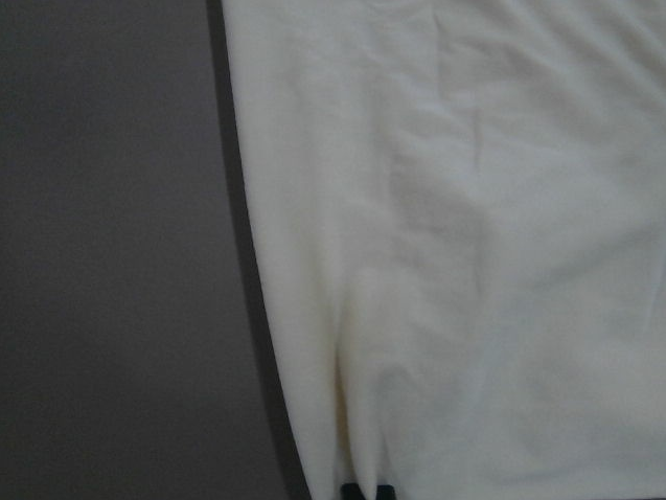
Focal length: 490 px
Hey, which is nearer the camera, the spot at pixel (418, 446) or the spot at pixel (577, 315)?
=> the spot at pixel (418, 446)
